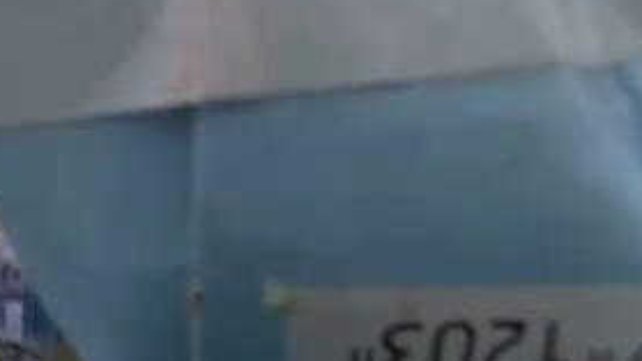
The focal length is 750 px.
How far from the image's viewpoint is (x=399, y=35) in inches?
2.07

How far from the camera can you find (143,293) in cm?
5.5

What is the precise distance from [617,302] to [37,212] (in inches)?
1.65

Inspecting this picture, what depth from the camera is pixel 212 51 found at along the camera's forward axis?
52 millimetres

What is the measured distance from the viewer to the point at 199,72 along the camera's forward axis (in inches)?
2.05

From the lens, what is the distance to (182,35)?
0.170 ft

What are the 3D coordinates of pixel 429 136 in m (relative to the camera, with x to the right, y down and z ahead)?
(0.007, -0.003, 0.053)

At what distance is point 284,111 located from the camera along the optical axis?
5.3 centimetres

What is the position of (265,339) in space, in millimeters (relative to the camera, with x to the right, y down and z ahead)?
(-4, 12, 56)

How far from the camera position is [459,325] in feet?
0.182

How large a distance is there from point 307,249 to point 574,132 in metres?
0.020

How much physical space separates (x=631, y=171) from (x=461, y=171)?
0.011 m

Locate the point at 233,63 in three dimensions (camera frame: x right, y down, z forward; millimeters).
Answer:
(-6, -8, 52)

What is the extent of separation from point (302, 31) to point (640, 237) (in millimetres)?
27

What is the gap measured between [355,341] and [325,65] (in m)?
0.020

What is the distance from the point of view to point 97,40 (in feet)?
0.171

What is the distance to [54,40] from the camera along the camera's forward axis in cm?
5.2
